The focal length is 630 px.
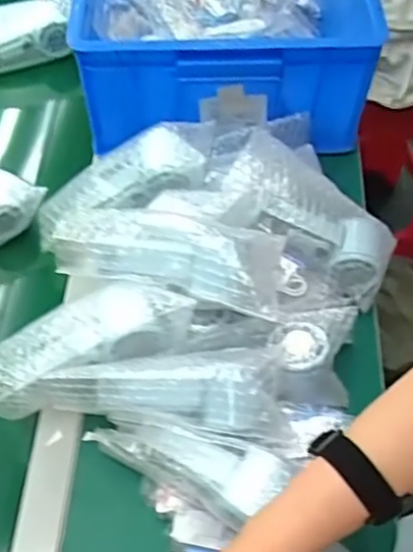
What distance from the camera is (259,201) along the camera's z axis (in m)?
0.640

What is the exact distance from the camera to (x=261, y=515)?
0.385 meters

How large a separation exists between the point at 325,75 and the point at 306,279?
24.4 cm

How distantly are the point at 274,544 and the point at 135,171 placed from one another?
418mm

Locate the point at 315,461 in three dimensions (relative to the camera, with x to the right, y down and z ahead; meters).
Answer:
(0.072, 0.123, 0.408)

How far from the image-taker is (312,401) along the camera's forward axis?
596 millimetres

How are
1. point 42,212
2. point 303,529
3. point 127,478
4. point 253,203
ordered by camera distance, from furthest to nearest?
point 42,212
point 253,203
point 127,478
point 303,529

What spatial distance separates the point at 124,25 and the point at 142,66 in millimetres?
174

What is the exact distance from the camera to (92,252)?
1.860 feet

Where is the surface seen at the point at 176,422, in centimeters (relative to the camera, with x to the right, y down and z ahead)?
(-2.6, 12.8, 54.1)

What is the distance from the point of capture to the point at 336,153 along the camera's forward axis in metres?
0.828

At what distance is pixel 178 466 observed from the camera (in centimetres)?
52.4

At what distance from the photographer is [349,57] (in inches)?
27.78

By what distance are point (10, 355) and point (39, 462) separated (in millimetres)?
109

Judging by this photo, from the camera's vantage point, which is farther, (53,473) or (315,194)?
(315,194)

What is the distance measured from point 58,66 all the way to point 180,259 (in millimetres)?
503

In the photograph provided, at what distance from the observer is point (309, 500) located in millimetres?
379

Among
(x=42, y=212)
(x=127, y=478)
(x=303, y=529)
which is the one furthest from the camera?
(x=42, y=212)

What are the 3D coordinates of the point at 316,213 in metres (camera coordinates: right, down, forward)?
(0.113, -0.062, 0.656)

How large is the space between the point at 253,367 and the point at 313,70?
0.369 m

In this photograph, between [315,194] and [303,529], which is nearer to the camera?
[303,529]

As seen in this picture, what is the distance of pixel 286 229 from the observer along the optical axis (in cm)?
65.4

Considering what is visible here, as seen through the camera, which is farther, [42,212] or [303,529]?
[42,212]
